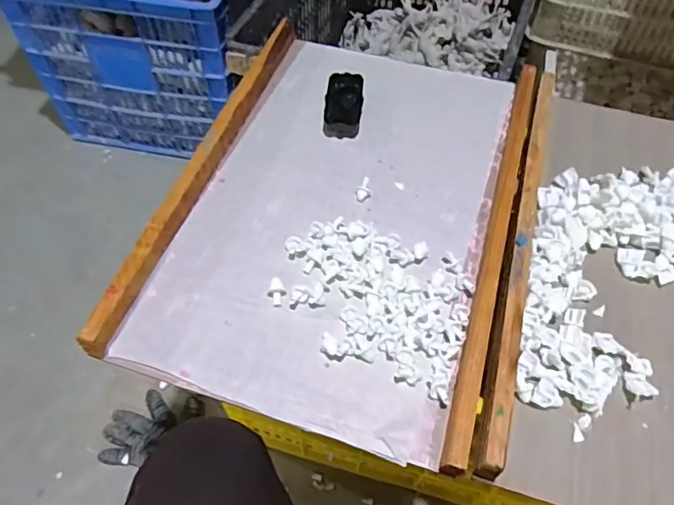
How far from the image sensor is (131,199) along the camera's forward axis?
3.888 ft

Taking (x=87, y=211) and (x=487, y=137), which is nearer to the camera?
(x=487, y=137)

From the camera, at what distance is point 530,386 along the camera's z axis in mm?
552

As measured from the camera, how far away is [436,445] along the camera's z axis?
528 mm

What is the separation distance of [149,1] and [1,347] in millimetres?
696

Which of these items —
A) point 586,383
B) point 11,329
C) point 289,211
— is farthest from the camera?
point 11,329

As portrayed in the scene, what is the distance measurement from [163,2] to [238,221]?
57.7 cm

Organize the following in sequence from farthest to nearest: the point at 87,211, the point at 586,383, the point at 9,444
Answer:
the point at 87,211 → the point at 9,444 → the point at 586,383

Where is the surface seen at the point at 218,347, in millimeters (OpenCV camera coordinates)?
(-127, 103, 586)

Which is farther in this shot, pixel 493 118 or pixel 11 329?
pixel 11 329

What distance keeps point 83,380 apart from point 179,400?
0.605 feet

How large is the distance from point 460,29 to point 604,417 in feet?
2.911

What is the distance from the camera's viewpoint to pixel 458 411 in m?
0.516

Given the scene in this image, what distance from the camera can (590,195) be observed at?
2.177 feet

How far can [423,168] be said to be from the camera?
73.4cm

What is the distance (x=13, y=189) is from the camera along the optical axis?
1.221 metres

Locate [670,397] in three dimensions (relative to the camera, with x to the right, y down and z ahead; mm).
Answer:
(346, 151, 565)

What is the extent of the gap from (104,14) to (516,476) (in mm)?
1150

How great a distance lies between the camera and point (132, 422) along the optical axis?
0.928m

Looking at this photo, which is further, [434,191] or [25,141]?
[25,141]

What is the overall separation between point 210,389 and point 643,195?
552 millimetres

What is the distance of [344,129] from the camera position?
75.2 cm

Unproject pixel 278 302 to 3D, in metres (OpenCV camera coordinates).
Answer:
(-0.065, 0.056, 0.608)
